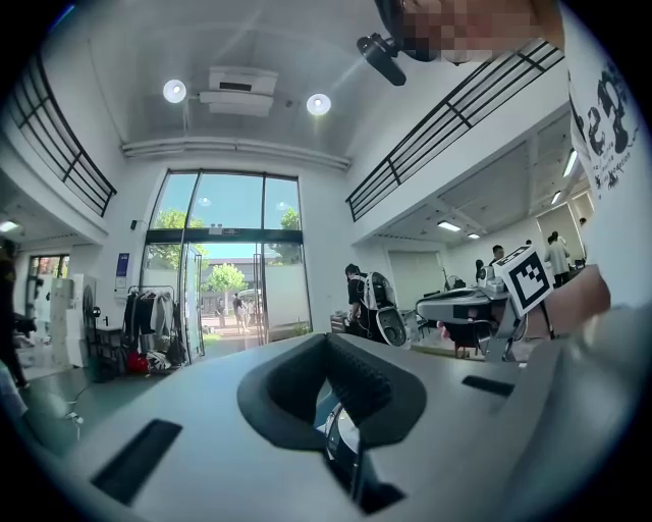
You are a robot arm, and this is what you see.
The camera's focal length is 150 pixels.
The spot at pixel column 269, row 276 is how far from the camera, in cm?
345.5
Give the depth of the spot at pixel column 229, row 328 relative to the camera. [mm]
3062
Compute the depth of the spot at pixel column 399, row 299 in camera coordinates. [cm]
468.6
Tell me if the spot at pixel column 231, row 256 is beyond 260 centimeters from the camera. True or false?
True
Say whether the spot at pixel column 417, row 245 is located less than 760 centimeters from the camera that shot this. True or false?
True
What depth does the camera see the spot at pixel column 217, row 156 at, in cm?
325.5
